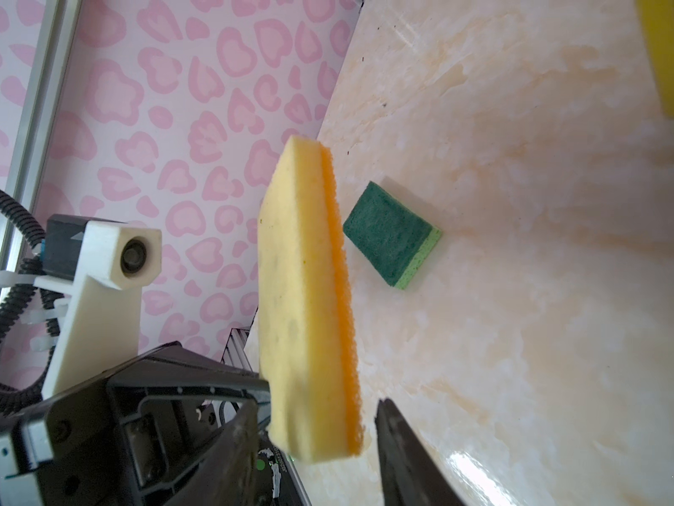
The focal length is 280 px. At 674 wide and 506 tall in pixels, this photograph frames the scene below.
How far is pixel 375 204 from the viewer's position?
339mm

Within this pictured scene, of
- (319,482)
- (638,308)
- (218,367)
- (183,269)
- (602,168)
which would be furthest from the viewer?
(183,269)

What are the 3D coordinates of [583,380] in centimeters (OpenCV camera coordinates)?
(15.1, 7.4, 18.7)

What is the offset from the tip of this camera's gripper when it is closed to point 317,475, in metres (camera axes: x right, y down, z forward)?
(-0.016, 0.198, 0.243)

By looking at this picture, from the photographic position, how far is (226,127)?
0.52 metres

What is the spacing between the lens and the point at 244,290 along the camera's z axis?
0.64m

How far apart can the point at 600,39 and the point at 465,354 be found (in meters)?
0.24

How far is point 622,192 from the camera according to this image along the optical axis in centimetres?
19.5

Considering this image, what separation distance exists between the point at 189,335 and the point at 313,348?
2.022 ft

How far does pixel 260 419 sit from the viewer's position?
133mm

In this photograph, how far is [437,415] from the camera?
0.815 ft

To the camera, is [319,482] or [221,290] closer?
[319,482]

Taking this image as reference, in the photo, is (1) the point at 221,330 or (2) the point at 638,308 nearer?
(2) the point at 638,308

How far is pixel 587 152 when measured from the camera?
21.3cm

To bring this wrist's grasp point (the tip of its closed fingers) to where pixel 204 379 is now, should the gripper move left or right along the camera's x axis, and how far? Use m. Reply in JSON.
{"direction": "left", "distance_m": 0.056}

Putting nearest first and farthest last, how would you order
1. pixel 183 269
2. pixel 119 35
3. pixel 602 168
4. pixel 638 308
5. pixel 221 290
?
1. pixel 638 308
2. pixel 602 168
3. pixel 119 35
4. pixel 183 269
5. pixel 221 290

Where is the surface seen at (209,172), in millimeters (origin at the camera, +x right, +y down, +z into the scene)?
(-249, -146, 530)

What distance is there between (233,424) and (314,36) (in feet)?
2.17

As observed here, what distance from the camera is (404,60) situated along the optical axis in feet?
1.28

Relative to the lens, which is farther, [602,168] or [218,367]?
[602,168]

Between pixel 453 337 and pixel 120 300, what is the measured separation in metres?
0.25

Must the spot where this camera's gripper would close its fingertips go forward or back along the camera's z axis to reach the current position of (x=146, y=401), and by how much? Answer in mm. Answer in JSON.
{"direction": "forward", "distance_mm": 34}

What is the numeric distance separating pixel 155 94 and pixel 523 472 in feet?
2.07

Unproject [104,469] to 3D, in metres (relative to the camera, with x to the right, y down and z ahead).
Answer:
(-0.109, 0.095, 0.123)

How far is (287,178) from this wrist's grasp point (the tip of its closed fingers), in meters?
0.09

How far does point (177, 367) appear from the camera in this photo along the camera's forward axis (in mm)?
139

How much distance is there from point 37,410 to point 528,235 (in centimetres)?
30.2
